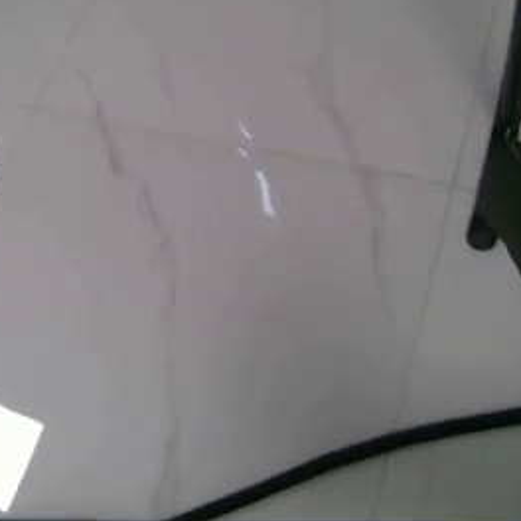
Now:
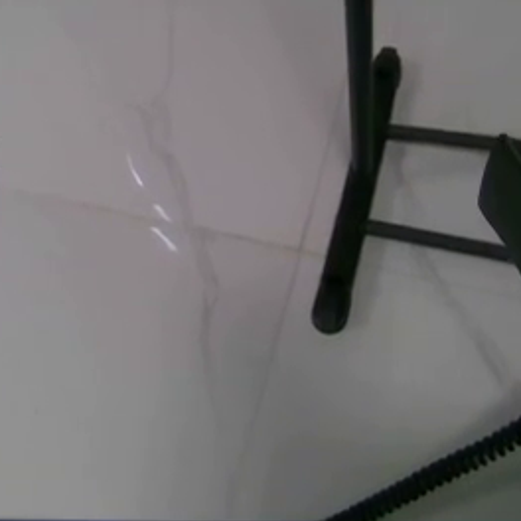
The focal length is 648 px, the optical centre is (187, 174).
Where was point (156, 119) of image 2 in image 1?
[319, 78]
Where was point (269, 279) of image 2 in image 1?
[428, 209]
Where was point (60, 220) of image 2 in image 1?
[242, 162]
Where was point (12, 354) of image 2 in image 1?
[214, 269]
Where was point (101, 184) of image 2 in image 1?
[275, 133]
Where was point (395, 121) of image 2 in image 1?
out of view
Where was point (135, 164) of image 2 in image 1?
[303, 116]
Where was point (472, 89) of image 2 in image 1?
out of view
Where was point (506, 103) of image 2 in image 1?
out of view
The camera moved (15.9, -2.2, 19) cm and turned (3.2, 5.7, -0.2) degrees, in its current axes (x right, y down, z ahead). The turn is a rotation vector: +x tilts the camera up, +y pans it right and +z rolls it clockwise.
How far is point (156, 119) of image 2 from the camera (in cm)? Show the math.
Same point in image 1: (319, 78)
Lens distortion: small
With the camera's turn undone = (319, 78) rotated by (-3.2, -5.7, 0.2) degrees = (253, 116)
Disparity in x = 253 - 156 = 97 px
Pixels from centre = 253 - 187 = 66 px
Depth = (focal length × move right - pixels from centre × move ahead) / disparity = (648 × 15.9 - 66 × 19) / 97 = (10303.2 - 1254) / 97 = 9049.2 / 97 = 93.3 cm
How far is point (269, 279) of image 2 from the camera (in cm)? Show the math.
Same point in image 1: (428, 209)
Lens distortion: small
With the camera's turn undone = (428, 209) rotated by (-3.2, -5.7, 0.2) degrees = (358, 245)
Disparity in x = 358 - 269 = 89 px
Pixels from centre = 358 - 187 = 171 px
Depth = (focal length × move right - pixels from centre × move ahead) / disparity = (648 × 15.9 - 171 × 19) / 89 = (10303.2 - 3249) / 89 = 7054.2 / 89 = 79.3 cm
